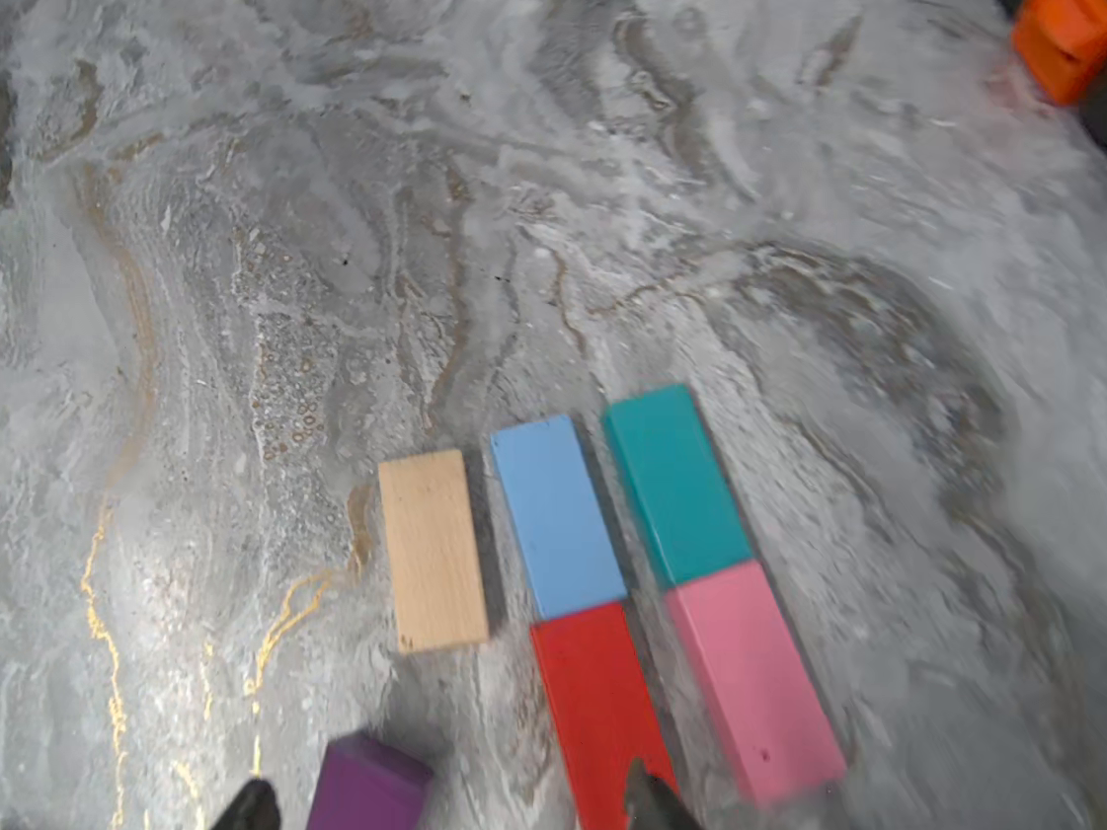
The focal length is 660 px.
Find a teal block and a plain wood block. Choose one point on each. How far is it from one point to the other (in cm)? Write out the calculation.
Teal block: at (679, 496), depth ≈ 21.7 cm
Plain wood block: at (423, 485), depth ≈ 22.1 cm
Difference in the image plane ≈ 8.4 cm
Depth difference = 22.1 - 21.7 = 0.4 cm
Total distance = sqrt(difference in the image plane^2 + depth difference^2) = sqrt(8.4^2 + 0.4^2) = 8.4 cm
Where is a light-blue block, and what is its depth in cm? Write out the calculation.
Location: (575, 574)
Edge pixels: (515, 529), (597, 503)
Apparent size = sqrt((597 - 515)^2 + (529 - 503)^2) = 86 px
True size ≈ 2.8 cm
Distance = focal length * true size / apparent size = 660 * 2.8 / 86 = 21.5 cm
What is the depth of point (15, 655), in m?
0.218
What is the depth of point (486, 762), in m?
0.207
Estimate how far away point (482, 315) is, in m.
0.253
